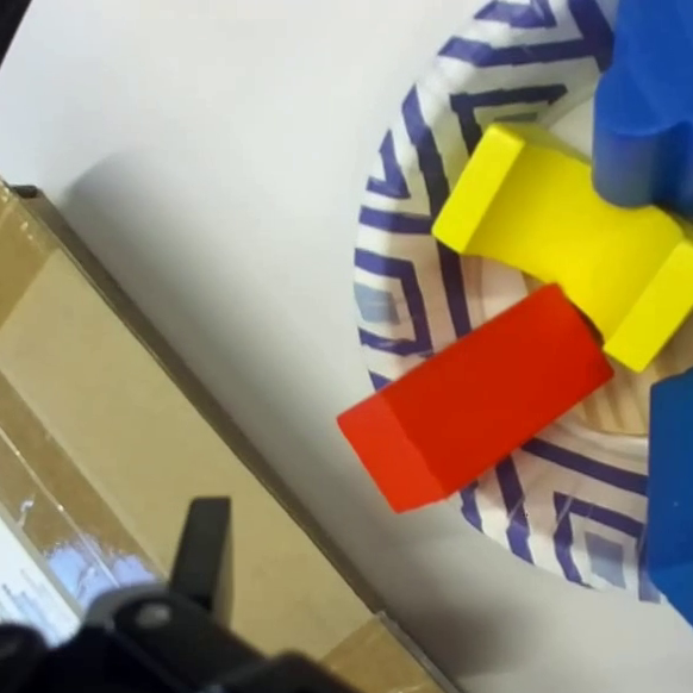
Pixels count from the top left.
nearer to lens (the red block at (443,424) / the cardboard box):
the red block
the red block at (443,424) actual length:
6.3 cm
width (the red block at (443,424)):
2.8 cm
